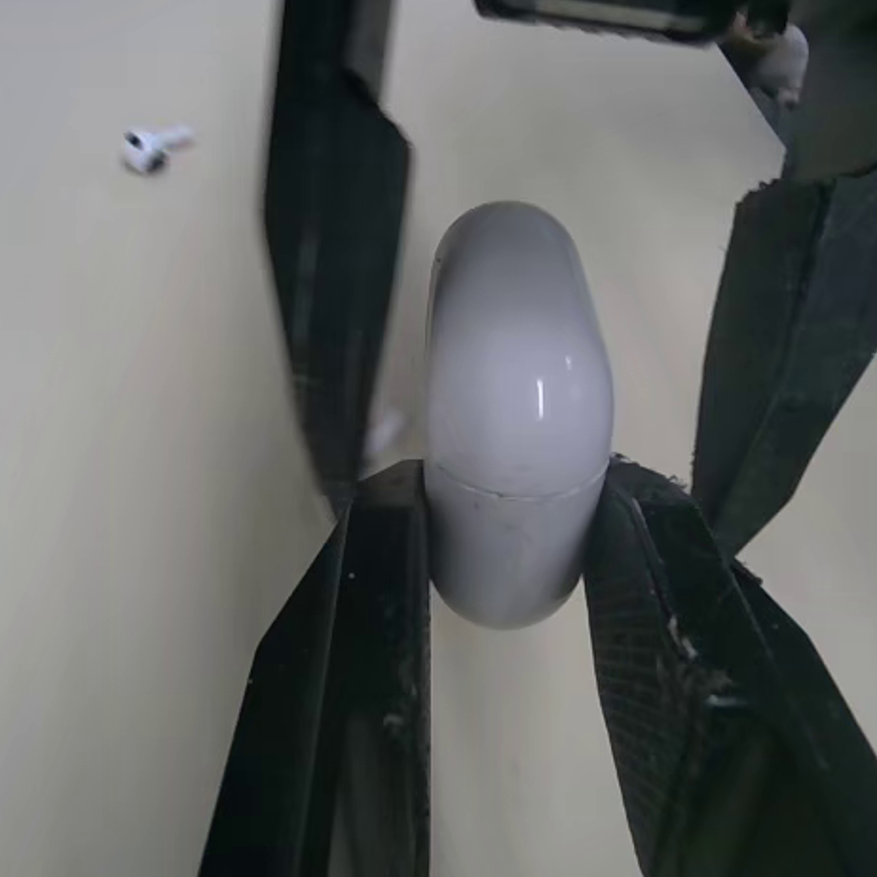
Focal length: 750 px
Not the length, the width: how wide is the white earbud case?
~2.0 cm
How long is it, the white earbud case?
~5.2 cm
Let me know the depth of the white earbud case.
~7.5 cm
